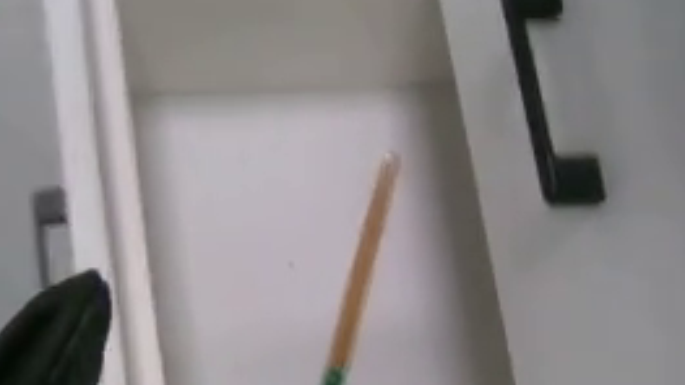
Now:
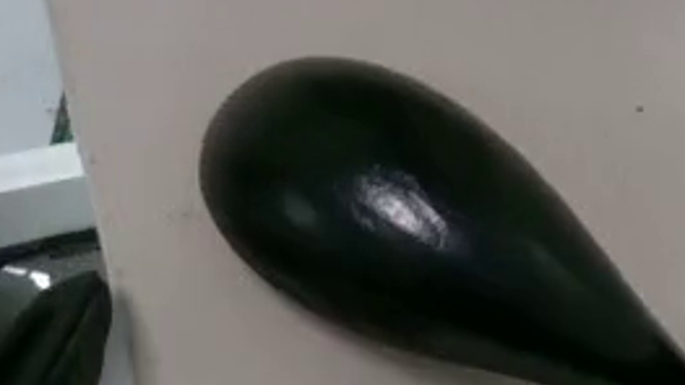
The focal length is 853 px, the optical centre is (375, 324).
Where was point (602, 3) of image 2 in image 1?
out of view
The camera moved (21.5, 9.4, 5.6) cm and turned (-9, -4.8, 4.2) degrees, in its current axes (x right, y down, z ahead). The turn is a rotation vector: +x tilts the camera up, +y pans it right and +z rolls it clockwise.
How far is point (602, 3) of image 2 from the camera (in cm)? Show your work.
Match in image 1: out of view, so can't triangulate
Depth ≈ 14.4 cm
